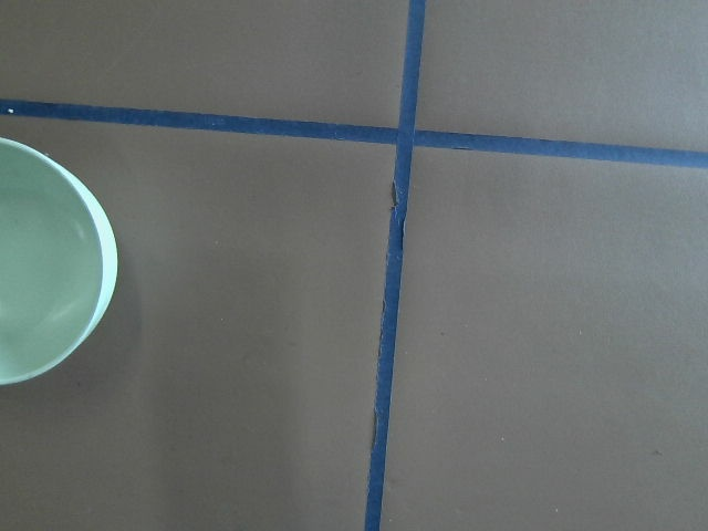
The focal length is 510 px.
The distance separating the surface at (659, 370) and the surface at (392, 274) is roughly 0.19 meters.
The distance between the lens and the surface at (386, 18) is 0.32 meters.
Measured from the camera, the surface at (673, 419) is 0.34 meters away.
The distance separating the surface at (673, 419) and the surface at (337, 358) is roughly 0.22 meters.
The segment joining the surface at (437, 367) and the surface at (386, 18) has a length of 0.22 meters.
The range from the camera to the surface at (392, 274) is 0.33 meters.
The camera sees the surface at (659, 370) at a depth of 0.33 meters.
